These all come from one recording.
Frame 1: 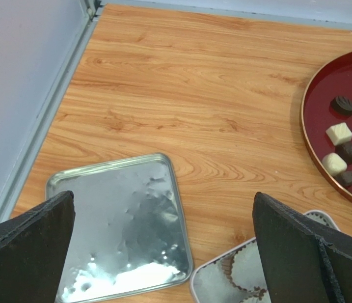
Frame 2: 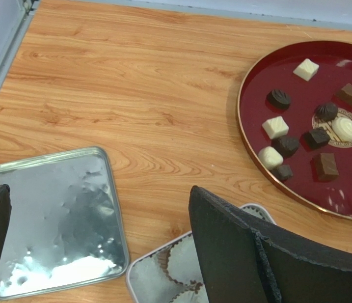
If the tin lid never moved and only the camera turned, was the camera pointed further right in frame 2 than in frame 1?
Yes.
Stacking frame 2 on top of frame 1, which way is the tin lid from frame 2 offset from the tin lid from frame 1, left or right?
Left.
